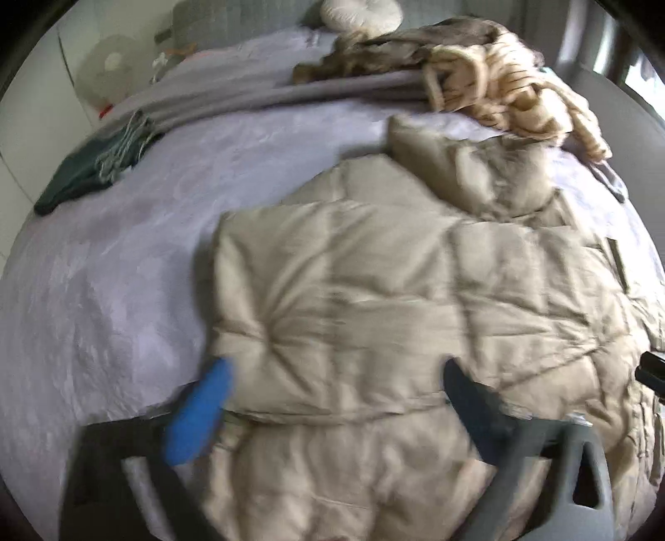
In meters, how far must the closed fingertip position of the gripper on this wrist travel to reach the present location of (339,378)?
0.048

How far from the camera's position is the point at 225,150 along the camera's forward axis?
330 mm

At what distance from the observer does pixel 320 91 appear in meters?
0.370

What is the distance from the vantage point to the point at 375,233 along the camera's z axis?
21.4cm

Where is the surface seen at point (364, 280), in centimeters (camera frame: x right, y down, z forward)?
(2.4, -0.3, 19.4)

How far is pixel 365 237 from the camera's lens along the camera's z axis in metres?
0.213

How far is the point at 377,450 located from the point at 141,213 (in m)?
0.387

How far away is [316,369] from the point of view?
6.83 inches

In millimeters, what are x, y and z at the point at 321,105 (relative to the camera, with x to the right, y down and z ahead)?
(-20, -329, 391)

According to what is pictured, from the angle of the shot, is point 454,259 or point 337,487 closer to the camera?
point 337,487

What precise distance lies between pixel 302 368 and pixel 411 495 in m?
0.135

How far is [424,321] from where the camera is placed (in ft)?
0.581

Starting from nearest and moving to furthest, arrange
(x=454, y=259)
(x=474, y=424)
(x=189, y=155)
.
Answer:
1. (x=474, y=424)
2. (x=454, y=259)
3. (x=189, y=155)

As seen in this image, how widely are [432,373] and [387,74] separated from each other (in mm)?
477

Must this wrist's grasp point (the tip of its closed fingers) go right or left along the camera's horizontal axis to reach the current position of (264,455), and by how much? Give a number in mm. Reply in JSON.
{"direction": "left", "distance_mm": 49}

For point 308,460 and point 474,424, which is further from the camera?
point 308,460

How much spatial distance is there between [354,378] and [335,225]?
0.125 m

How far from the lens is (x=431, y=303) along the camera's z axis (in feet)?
0.601

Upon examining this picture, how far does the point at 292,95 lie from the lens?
1.221 ft

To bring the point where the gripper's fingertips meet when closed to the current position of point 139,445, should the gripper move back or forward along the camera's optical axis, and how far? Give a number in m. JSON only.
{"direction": "back", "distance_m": 0.083}

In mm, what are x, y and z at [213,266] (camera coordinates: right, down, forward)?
(-106, -16, 213)

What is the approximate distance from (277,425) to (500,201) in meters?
0.312

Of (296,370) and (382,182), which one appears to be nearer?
(296,370)

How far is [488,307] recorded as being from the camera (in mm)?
180

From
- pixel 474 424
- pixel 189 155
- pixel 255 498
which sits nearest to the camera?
pixel 474 424

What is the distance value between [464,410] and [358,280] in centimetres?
13.0

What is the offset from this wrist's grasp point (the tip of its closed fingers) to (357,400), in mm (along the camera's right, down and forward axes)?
(17, 43, 29)
